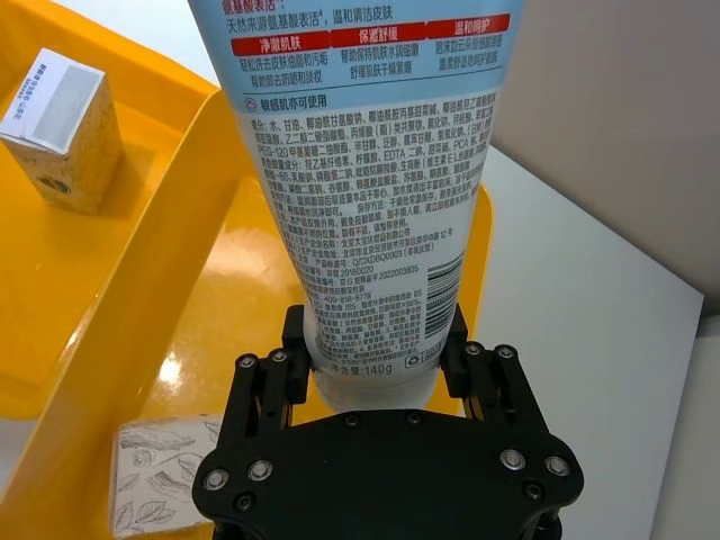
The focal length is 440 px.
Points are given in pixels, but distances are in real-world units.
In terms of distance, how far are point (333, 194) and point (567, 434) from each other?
0.386 m

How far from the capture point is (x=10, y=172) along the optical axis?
0.315 metres

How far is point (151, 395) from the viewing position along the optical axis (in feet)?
0.974

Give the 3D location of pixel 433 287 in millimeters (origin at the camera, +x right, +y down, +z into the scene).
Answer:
(21, 5, 129)

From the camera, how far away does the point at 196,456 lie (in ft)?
0.853

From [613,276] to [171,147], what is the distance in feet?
1.420

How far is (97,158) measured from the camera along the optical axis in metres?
0.284

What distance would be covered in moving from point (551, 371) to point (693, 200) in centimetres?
21.0

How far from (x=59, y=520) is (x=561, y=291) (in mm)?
419

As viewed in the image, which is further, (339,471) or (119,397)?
(119,397)

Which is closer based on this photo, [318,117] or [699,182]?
[318,117]

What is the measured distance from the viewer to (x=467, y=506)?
0.321 feet

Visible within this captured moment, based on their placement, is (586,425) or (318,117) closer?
(318,117)

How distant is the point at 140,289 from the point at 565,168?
0.407m

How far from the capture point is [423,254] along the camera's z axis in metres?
0.117

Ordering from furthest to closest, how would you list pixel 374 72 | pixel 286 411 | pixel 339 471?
pixel 286 411 > pixel 339 471 > pixel 374 72

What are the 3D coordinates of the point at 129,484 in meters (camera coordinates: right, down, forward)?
(-0.130, 0.121, 0.245)

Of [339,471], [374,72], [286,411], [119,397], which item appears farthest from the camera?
[119,397]

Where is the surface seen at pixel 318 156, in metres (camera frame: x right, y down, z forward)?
(-0.009, -0.023, 0.091)

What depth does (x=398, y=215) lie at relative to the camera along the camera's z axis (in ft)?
0.345

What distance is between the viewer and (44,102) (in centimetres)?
24.1

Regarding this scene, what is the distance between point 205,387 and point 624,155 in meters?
0.410

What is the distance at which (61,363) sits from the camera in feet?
0.958
